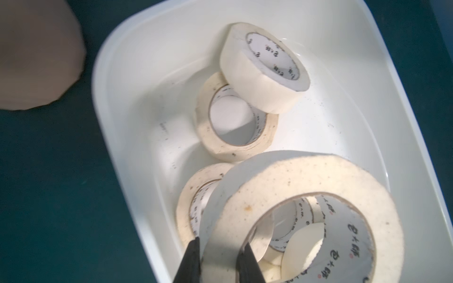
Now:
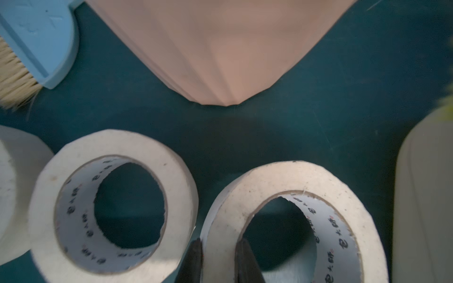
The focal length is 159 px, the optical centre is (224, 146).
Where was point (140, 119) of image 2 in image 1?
out of view
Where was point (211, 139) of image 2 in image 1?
[48, 129]
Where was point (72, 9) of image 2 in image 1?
out of view
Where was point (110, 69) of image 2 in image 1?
out of view
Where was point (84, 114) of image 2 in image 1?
out of view
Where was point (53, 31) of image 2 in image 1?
out of view
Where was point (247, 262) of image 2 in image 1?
on the gripper
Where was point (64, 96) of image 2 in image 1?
out of view
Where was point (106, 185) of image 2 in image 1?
out of view
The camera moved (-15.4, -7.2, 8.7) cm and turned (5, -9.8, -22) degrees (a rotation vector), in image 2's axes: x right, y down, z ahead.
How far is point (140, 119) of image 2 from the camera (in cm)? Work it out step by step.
In image 1: out of view, so can't triangulate
Depth ≈ 15.3 cm
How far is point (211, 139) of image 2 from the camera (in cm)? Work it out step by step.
In image 1: (48, 129)
Lens distortion: small
Corrected for the turn = (48, 129) rotated by (-5, 9.8, 22) degrees = (114, 94)
Shift in x = 114 - 211 = -97 px
Pixels from centre = 114 - 224 = -110 px
Depth = (focal length × move right - pixels from centre × move ahead) / shift = (159 × (-15.4) - (-110) × 8.7) / (-97) = (-2448.6 - (-957)) / (-97) = -1491.6 / (-97) = 15.4 cm
